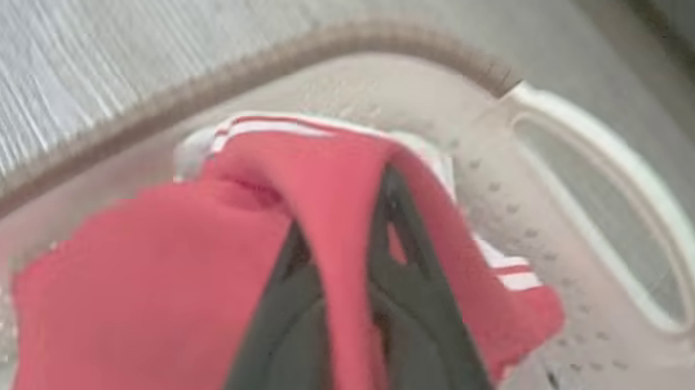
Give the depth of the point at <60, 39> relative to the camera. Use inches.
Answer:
Around 14.7 in.
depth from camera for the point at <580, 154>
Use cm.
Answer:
The point at <580, 154> sits about 24.9 cm away.
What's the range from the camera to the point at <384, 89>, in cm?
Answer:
Estimated at 25.9 cm.
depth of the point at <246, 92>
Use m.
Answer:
Around 0.230 m.
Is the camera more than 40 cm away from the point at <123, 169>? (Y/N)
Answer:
N
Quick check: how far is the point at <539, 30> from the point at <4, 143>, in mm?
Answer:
Close to 347 mm.
